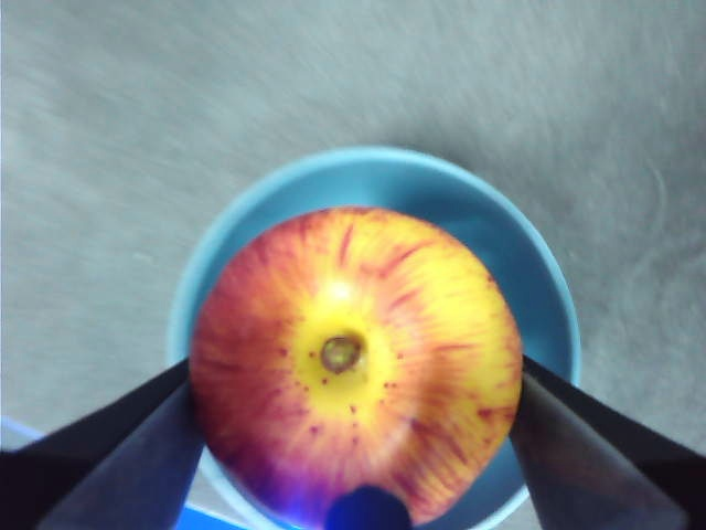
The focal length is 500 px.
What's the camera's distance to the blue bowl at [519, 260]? approximately 6.0 inches
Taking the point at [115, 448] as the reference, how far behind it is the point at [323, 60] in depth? approximately 5.2 inches
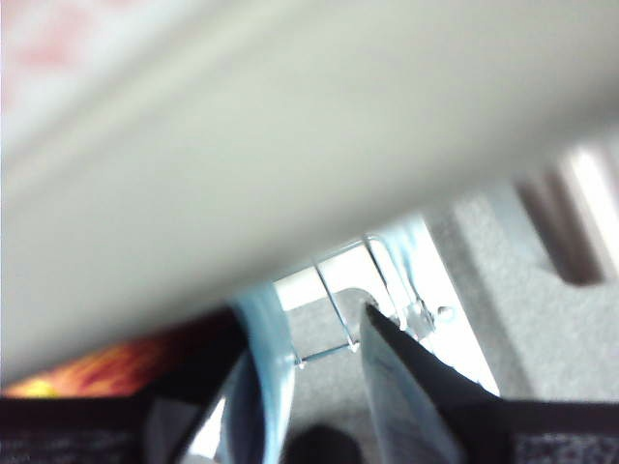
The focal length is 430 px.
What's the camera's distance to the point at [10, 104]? approximately 6.1 inches
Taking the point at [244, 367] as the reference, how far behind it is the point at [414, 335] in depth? approximately 5.1 inches
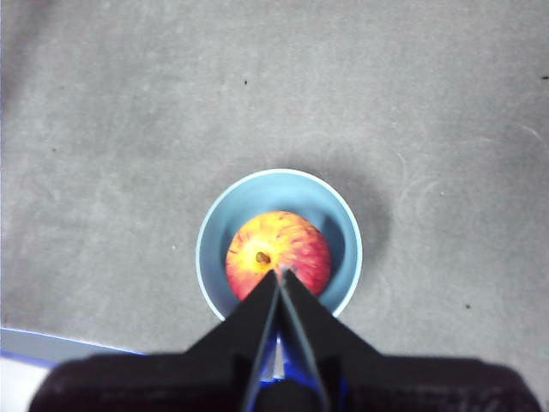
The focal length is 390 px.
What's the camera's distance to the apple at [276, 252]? approximately 10.3 inches
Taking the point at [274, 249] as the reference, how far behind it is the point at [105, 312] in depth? approximately 3.8 inches
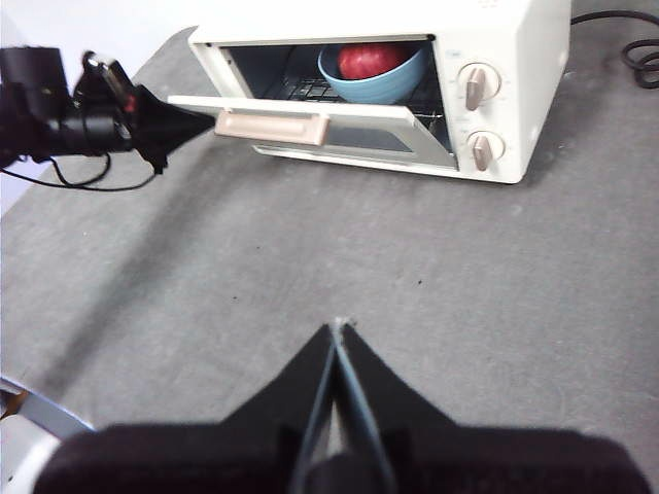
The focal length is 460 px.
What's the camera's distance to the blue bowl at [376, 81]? approximately 17.4 inches
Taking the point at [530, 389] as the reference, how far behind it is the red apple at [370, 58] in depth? approximately 2.3 inches
